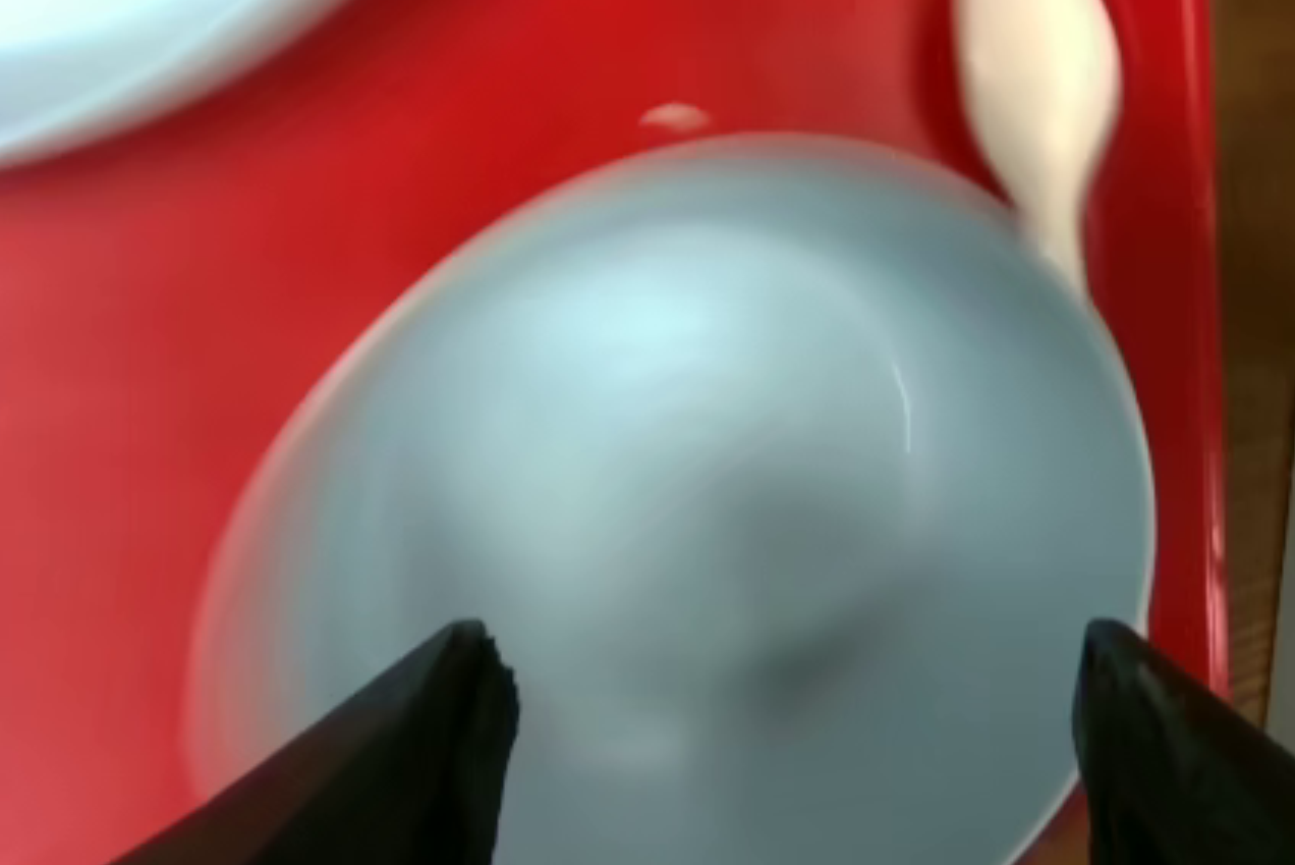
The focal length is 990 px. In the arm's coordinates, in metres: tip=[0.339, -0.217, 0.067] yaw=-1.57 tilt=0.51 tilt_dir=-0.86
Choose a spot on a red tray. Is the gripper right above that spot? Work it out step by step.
Red tray: pixel (93, 307)
Going straight down, the gripper lands at: (611, 464)
Offset right in the picture ≈ -0.072 m
Offset up in the picture ≈ 0.029 m
Picture right, in the arm's axes = (cos(yaw), sin(yaw)) = (cos(-1.57), sin(-1.57)) = (0.001, -1.000)
Picture up, in the arm's axes = (-sin(yaw), cos(yaw)) = (1.000, 0.001)
Move = offset right × picture right + offset up × picture up = -0.072 × (0.001, -1.000) + 0.029 × (1.000, 0.001) = (0.029, 0.072) m
Target = tip + move = (0.339, -0.217) + (0.029, 0.072) = (0.368, -0.145) m
Length of the move = √(0.029² + 0.072²) = 0.078 m
Lined up (within 0.02 m)? 0.078 ≥ 0.02, so no
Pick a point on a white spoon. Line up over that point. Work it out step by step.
White spoon: pixel (1033, 29)
Going straight down, the gripper lands at: (611, 464)
Offset right in the picture ≈ 0.076 m
Offset up in the picture ≈ 0.075 m
Picture right, in the arm's axes = (cos(yaw), sin(yaw)) = (cos(-1.57), sin(-1.57)) = (0.001, -1.000)
Picture up, in the arm's axes = (-sin(yaw), cos(yaw)) = (1.000, 0.001)
Move = offset right × picture right + offset up × picture up = 0.076 × (0.001, -1.000) + 0.075 × (1.000, 0.001) = (0.075, -0.076) m
Target = tip + move = (0.339, -0.217) + (0.075, -0.076) = (0.414, -0.293) m
Length of the move = √(0.075² + (-0.076)²) = 0.107 m
Lined up to begin with (within 0.02 m)? 0.107 ≥ 0.02, so no
